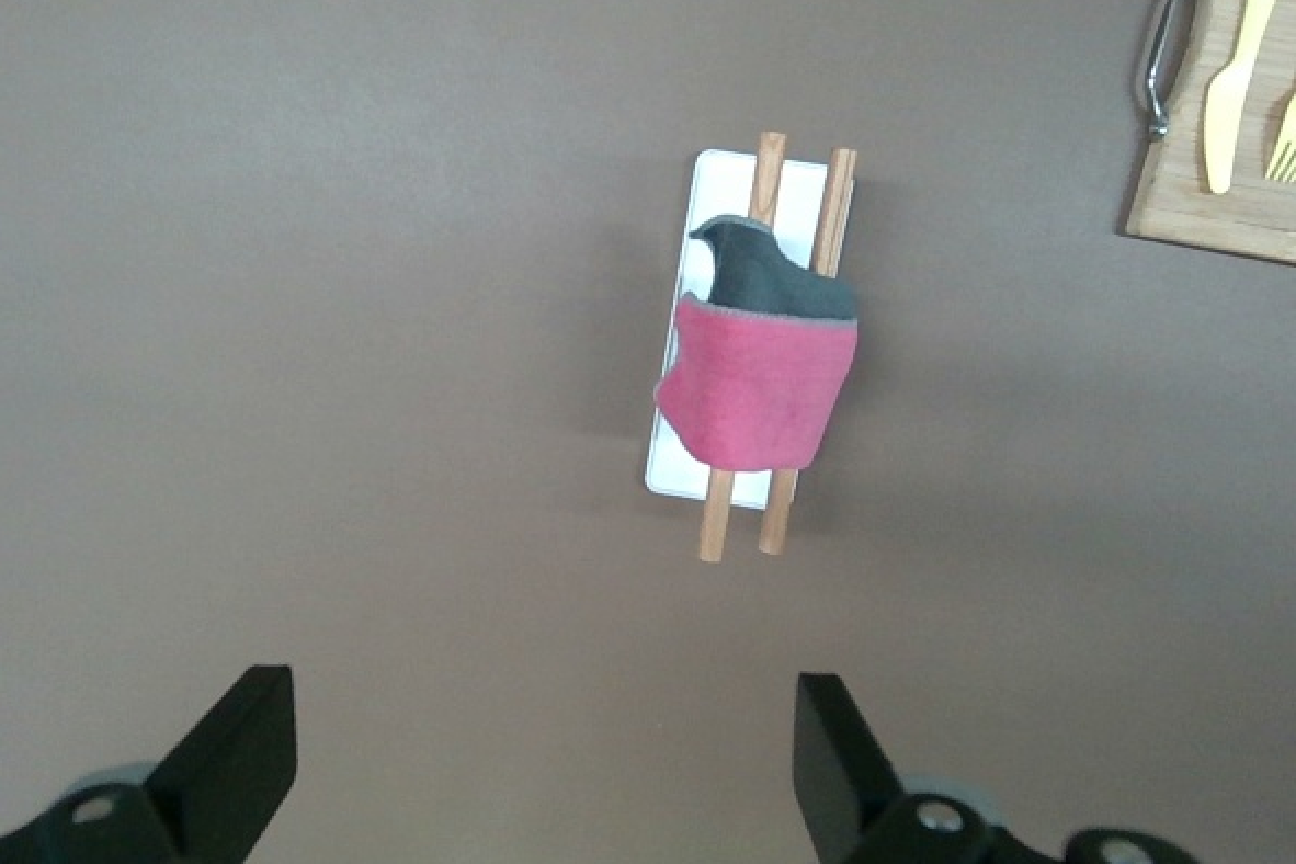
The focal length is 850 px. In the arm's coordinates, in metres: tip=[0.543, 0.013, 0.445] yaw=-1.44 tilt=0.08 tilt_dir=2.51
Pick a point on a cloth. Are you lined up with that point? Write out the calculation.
Cloth: at (762, 380)
Spot straight below the gripper: (622, 394)
Offset right in the picture ≈ 0.081 m
Offset up in the picture ≈ 0.027 m
Picture right, in the arm's axes = (cos(yaw), sin(yaw)) = (cos(-1.44), sin(-1.44)) = (0.130, -0.991)
Picture up, in the arm's axes = (-sin(yaw), cos(yaw)) = (0.991, 0.130)
Move = offset right × picture right + offset up × picture up = 0.081 × (0.130, -0.991) + 0.027 × (0.991, 0.130) = (0.037, -0.077) m
Target = tip + move = (0.543, 0.013) + (0.037, -0.077) = (0.580, -0.064) m
Length of the move = √(0.037² + (-0.077)²) = 0.085 m
Lined up (within 0.02 m)? 0.085 ≥ 0.02, so no
